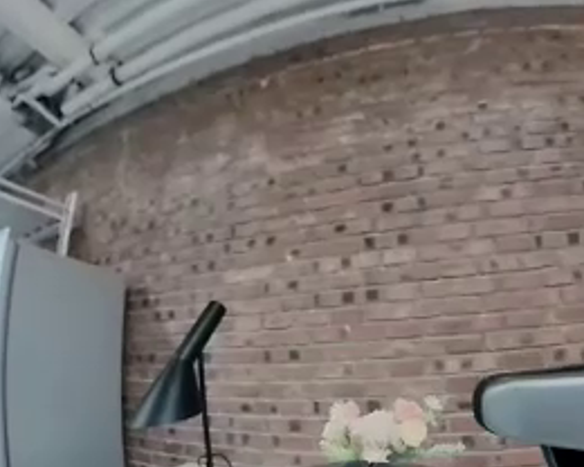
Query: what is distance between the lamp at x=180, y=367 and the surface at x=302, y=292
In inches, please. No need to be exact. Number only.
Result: 22
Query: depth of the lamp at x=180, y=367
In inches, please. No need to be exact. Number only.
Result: 25
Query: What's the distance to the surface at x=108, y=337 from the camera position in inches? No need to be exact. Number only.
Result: 51
